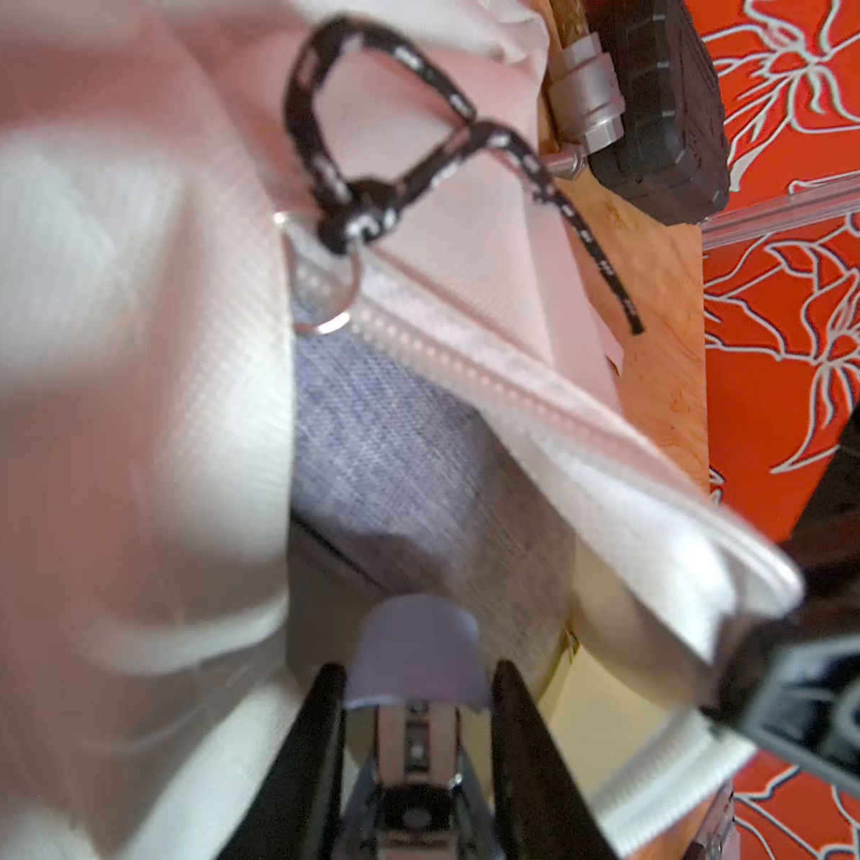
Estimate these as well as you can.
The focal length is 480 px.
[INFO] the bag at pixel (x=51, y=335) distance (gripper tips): 8.4 centimeters
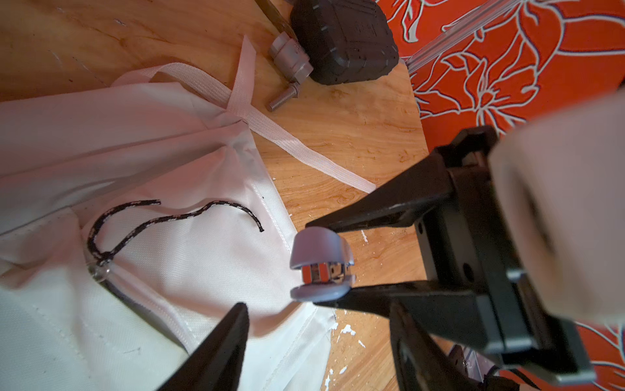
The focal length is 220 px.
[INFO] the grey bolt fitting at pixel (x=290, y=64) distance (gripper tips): 32.1 centimeters
